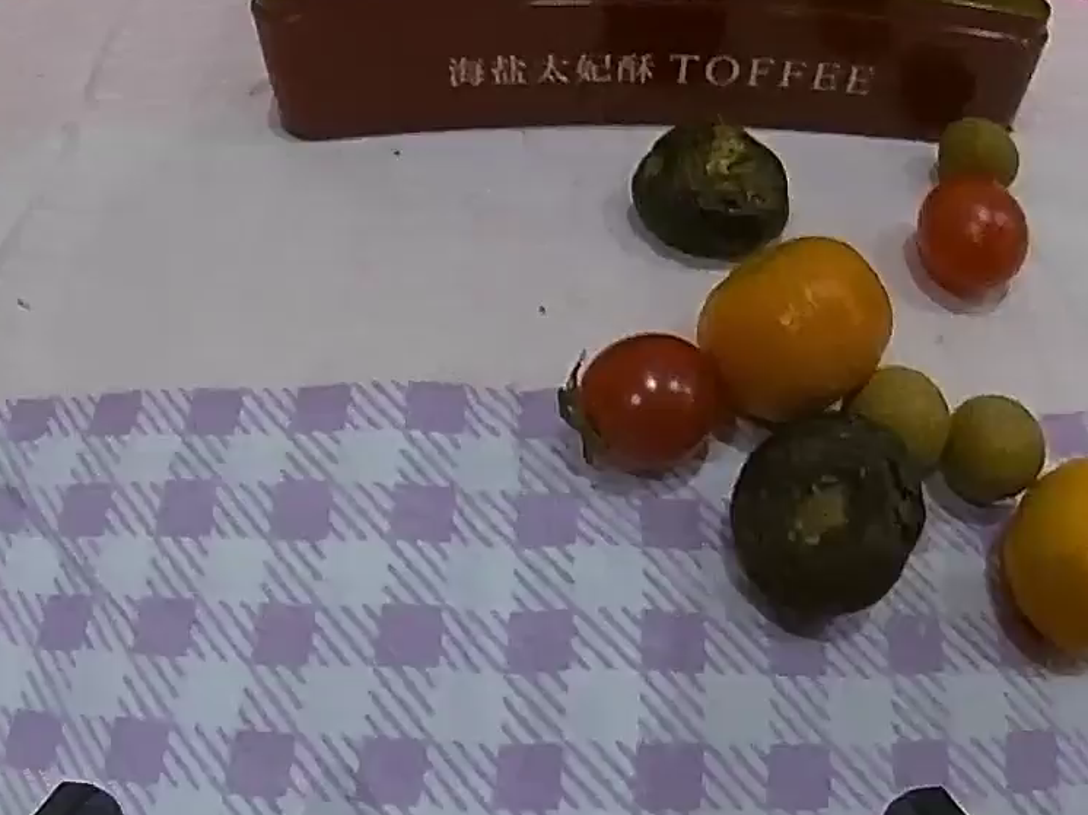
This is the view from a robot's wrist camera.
From this photo, how wide is the tomato at pixel (645, 407), in metres?

0.030 metres

What's the straight distance from the tomato at pixel (645, 407) over to the dark wrinkled fruit at pixel (710, 190), in metres?

0.068 metres

From where this photo was taken, how far away is the dark wrinkled fruit at pixel (710, 190), in metres?

0.200 metres

